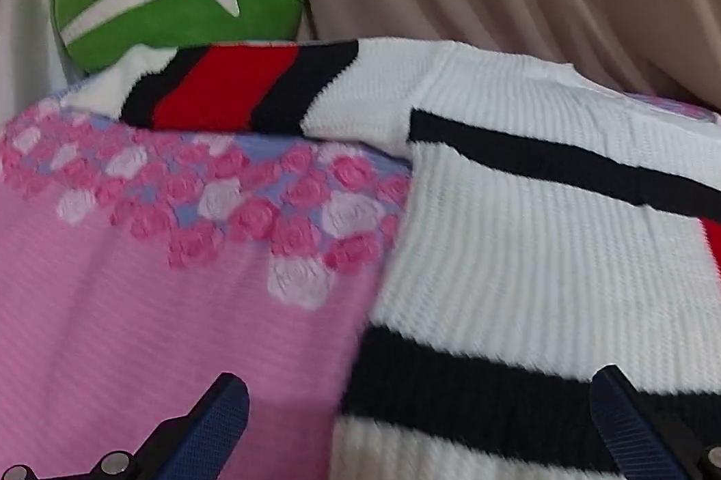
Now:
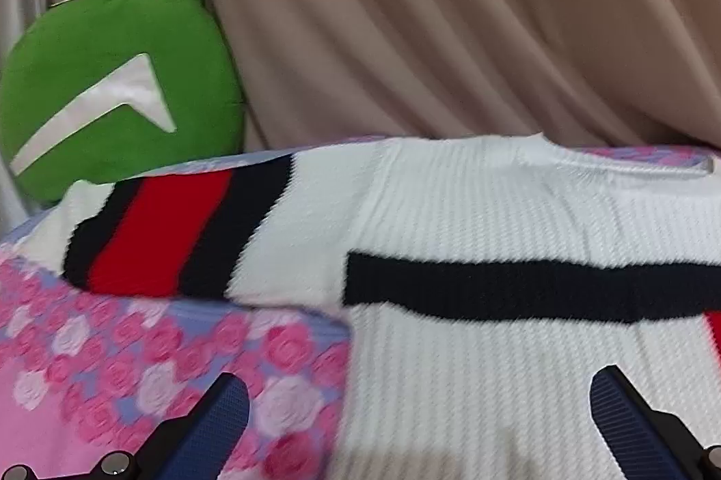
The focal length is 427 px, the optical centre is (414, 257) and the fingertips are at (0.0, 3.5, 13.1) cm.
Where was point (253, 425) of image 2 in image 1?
[317, 225]
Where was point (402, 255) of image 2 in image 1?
[457, 118]
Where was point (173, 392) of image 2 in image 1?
[237, 201]
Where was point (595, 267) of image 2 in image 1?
[612, 160]
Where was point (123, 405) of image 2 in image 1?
[182, 210]
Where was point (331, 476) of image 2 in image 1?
[392, 265]
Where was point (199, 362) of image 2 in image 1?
[268, 177]
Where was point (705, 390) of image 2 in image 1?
[699, 267]
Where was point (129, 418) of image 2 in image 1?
[188, 220]
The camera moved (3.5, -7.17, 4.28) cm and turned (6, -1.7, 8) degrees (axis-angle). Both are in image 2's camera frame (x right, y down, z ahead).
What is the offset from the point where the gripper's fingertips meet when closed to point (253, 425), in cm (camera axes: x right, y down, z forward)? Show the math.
Match in image 1: (317, 225)
Lens distortion: too large to triangulate
Depth ≈ 19.1 cm
Right of the camera ≈ -8.1 cm
Down from the camera ≈ 8.4 cm
From the fingertips = (right, down, depth) - fingertips = (-8.1, 8.4, 19.1) - (0.0, 3.5, 13.1) = (-8.1, 4.9, 6.0) cm
Would the fingertips close on that exact spot? no
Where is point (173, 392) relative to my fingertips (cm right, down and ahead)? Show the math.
Match in image 1: (237, 201)
Lens distortion: too large to triangulate
Depth ≈ 20.3 cm
Right of the camera ≈ -13.5 cm
Down from the camera ≈ 7.6 cm
From the fingertips = (right, down, depth) - fingertips = (-13.5, 7.6, 20.3) - (0.0, 3.5, 13.1) = (-13.5, 4.1, 7.2) cm
Would the fingertips close on that exact spot? no
